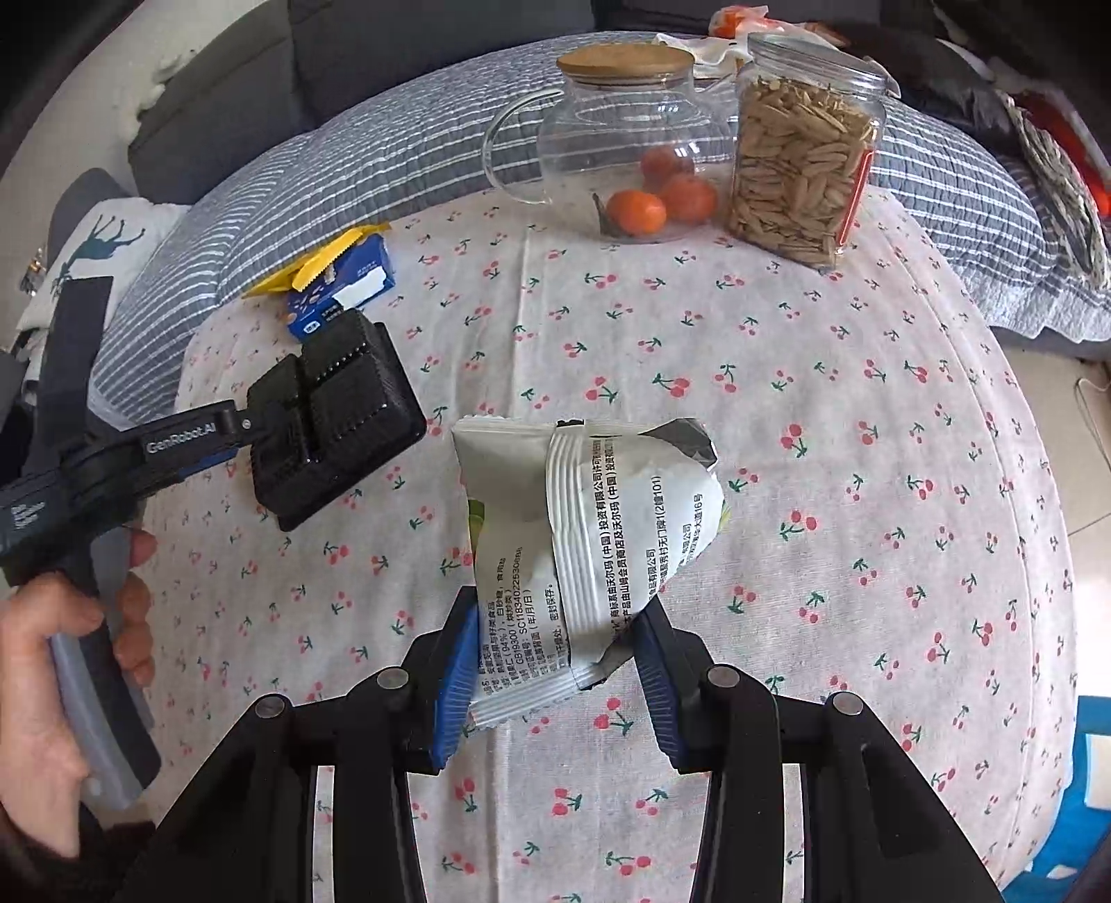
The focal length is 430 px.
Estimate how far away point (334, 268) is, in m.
0.28
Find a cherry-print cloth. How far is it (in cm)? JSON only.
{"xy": [889, 559], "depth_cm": 15.3}
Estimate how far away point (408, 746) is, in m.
0.06
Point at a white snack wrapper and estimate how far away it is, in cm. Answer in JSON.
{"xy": [584, 515], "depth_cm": 10.4}
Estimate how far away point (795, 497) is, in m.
0.17
